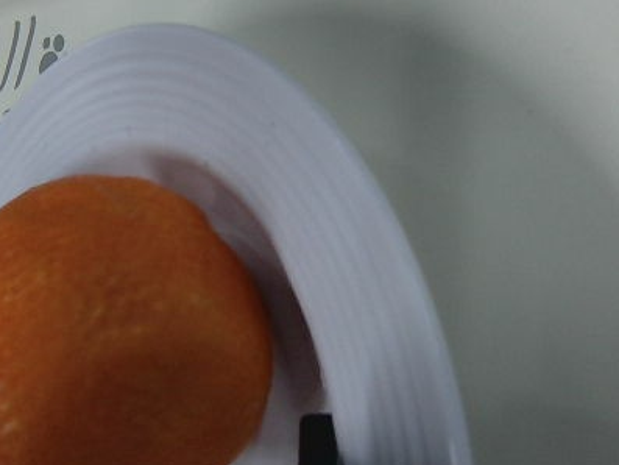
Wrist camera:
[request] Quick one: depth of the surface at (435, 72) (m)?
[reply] 0.167
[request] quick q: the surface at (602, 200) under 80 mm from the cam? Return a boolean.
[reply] False
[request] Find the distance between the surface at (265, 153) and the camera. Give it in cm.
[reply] 13.8
